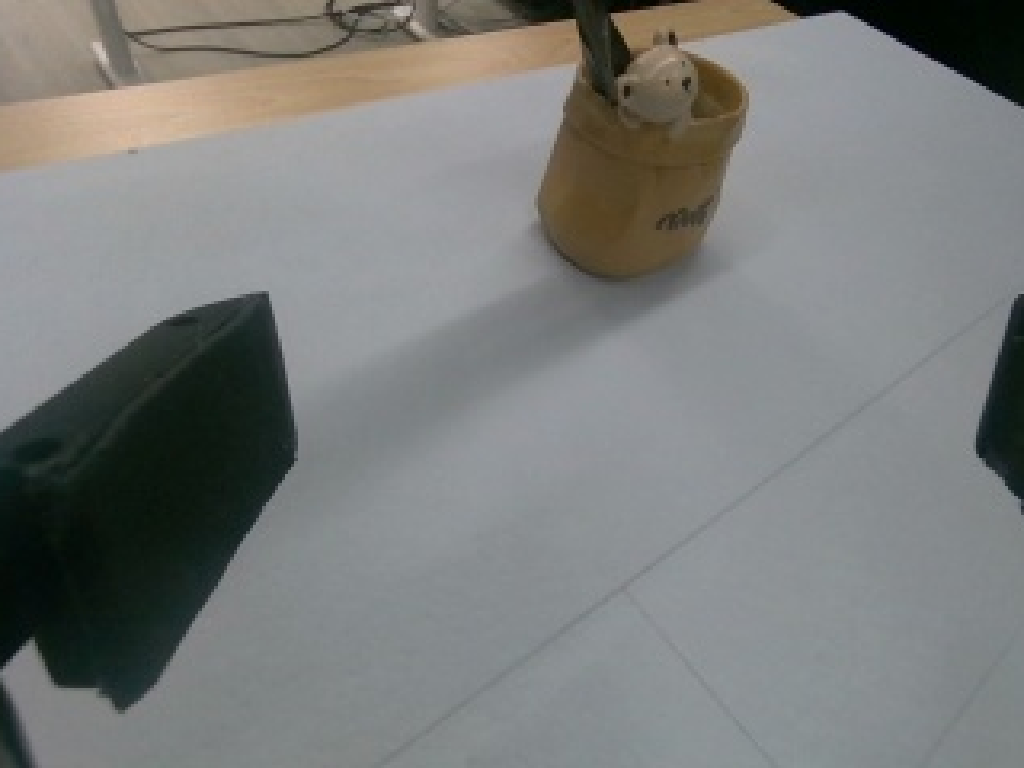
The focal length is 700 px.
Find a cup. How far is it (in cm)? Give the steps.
Position in the image: (628, 200)
Opposite edges: (557, 136), (722, 189)
Size in pixels = √((722 − 557)² + (189 − 136)²) = 173 px
True size ≈ 7.6 cm
Distance = focal length × true size / size in pixels = 700 × 7.6 / 173 = 30.8 cm
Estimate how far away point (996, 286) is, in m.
0.374
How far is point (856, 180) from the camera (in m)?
0.424
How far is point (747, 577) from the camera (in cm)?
23.0
